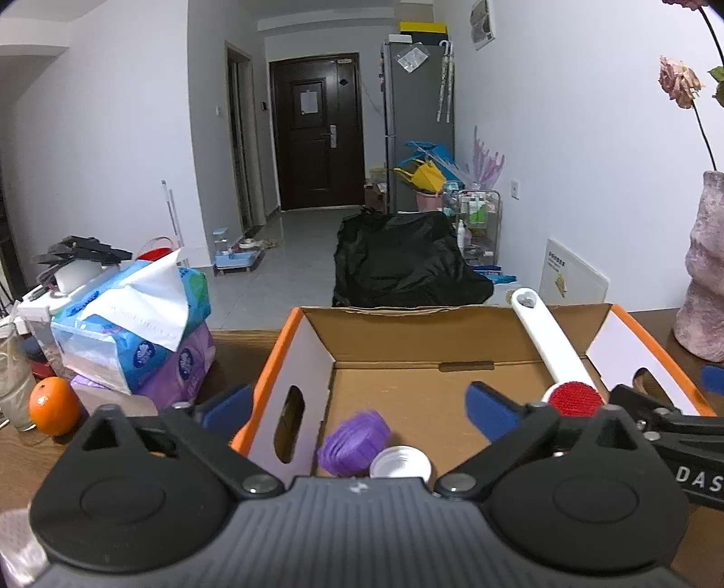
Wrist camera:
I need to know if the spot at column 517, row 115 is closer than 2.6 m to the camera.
yes
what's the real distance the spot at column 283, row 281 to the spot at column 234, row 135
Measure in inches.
I'd say 71.8 in.
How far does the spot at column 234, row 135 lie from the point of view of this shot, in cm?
It's roughly 298.1 cm from the lens.
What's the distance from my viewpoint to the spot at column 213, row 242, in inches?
99.2 in, roughly.
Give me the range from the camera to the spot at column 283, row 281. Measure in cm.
Somewhere near 235.4 cm.
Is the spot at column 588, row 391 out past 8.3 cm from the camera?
yes
